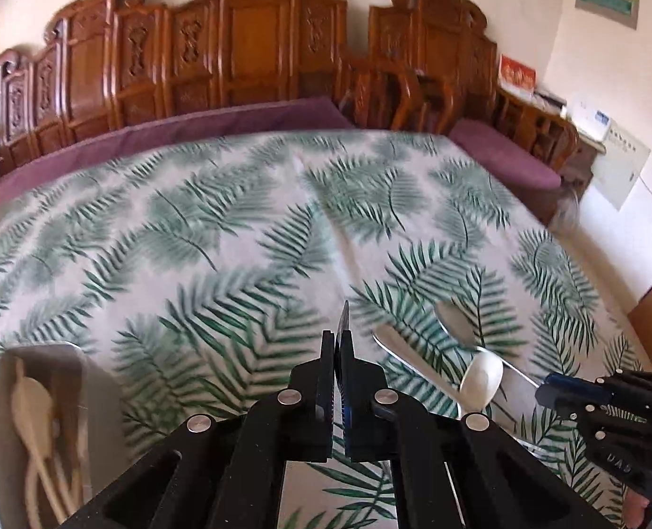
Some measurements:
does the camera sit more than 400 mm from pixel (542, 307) Nope
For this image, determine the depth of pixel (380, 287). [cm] 25.8 cm
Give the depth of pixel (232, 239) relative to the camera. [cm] 28.4 cm
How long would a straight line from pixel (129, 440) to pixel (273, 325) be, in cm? 14.8 cm
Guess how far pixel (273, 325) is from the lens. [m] 0.222 m
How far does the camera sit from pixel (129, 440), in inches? 5.6 in
